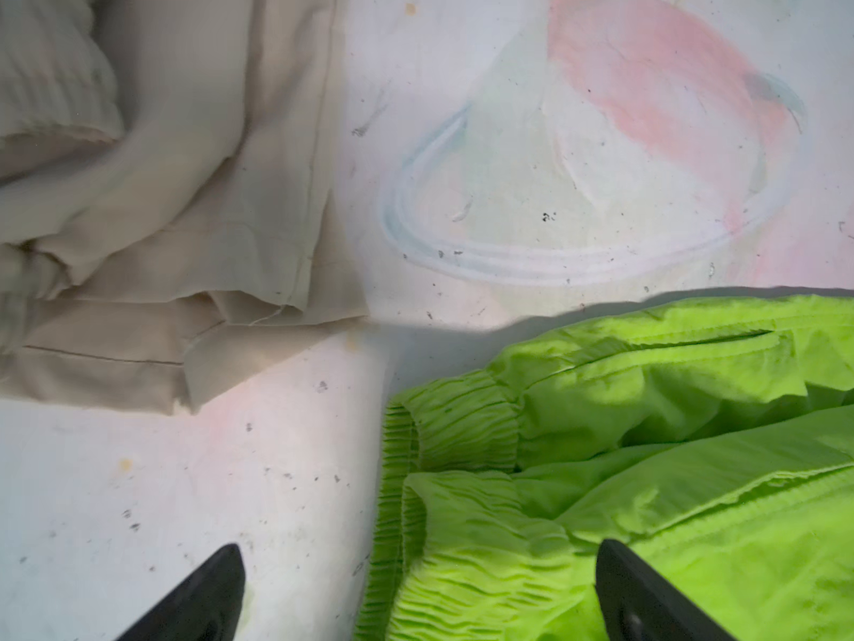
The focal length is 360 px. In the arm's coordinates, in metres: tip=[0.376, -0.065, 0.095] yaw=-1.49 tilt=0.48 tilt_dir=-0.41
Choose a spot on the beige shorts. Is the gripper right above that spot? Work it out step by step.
Beige shorts: at (141, 250)
Going straight down, the gripper lands at: (373, 447)
Error right in the picture ≈ -0.090 m
Error up in the picture ≈ 0.084 m
Picture right, in the arm's axes = (cos(yaw), sin(yaw)) = (cos(-1.49), sin(-1.49)) = (0.081, -0.997)
Picture up, in the arm's axes = (-sin(yaw), cos(yaw)) = (0.997, 0.081)
Move = error right × picture right + error up × picture up = -0.090 × (0.081, -0.997) + 0.084 × (0.997, 0.081) = (0.076, 0.097) m
Target = tip + move = (0.376, -0.065) + (0.076, 0.097) = (0.452, 0.032) m
Length of the move = √(0.076² + 0.097²) = 0.123 m
Lined up (within 0.02 m)? 0.123 ≥ 0.02, so no
